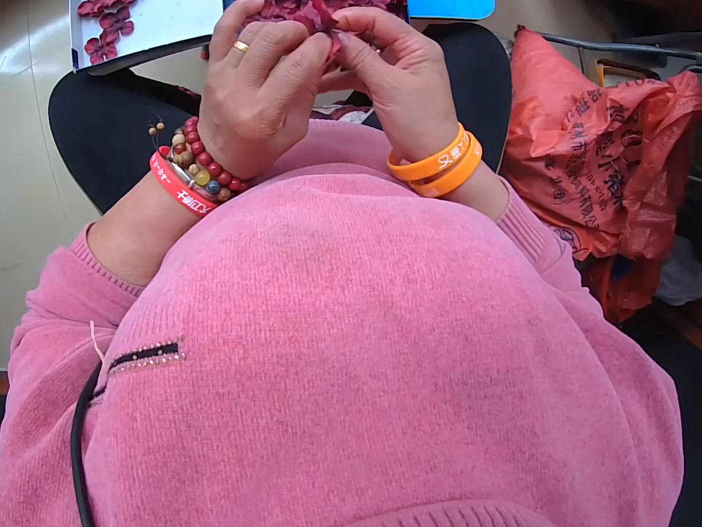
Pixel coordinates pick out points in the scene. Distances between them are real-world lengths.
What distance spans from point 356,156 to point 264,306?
184 mm

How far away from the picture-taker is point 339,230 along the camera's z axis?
0.527ft

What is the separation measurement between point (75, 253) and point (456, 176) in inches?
11.32

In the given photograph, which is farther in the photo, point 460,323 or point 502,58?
point 502,58

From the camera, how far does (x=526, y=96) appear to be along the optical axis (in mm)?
615

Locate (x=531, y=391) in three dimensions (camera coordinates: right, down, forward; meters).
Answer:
(0.081, 0.055, 0.137)

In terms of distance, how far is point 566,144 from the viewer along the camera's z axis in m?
0.55

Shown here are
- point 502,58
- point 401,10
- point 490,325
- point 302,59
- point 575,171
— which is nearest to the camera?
point 490,325

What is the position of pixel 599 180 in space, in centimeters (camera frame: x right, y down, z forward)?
(55.7, -17.6, 63.9)

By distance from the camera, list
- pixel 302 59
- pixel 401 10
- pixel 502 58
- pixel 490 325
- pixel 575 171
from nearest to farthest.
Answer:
pixel 490 325
pixel 302 59
pixel 401 10
pixel 502 58
pixel 575 171

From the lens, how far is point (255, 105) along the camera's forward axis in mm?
182

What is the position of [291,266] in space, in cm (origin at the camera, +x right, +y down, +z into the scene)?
(-2.4, 0.1, 14.5)

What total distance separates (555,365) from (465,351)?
5.0 cm

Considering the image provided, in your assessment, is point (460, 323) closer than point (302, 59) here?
Yes

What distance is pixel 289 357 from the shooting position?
130mm

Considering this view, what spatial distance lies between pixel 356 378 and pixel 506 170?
64.7 centimetres

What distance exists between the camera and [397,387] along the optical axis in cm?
14.3

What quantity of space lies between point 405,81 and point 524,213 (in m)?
0.14

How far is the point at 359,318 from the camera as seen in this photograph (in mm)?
144

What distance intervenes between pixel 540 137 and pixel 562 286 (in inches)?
16.82

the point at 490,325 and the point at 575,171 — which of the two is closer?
the point at 490,325

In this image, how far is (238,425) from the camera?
0.11 meters

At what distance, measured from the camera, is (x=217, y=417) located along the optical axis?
11.2 cm
